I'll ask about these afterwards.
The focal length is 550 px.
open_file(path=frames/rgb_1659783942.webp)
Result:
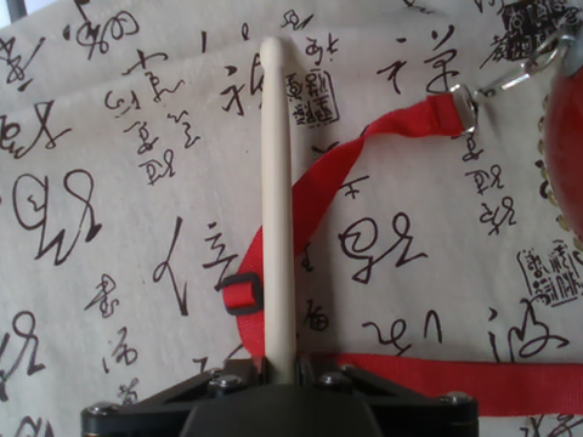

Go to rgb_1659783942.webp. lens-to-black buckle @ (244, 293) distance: 260mm
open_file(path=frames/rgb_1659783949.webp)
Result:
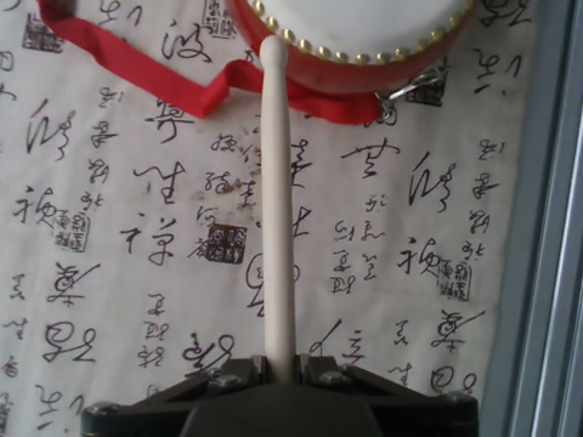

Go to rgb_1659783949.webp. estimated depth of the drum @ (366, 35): 329mm
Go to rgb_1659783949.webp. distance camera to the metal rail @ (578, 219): 451mm
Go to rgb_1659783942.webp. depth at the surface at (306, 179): 277mm
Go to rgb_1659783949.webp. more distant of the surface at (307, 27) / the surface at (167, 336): The surface at (167, 336)
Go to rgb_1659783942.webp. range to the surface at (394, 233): 288mm
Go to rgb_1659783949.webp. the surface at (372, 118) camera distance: 435mm
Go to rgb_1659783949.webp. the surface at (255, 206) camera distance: 437mm
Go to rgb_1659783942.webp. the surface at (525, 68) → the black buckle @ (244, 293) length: 189mm
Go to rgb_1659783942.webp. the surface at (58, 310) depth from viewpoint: 279mm
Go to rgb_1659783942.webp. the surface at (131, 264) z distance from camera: 283mm
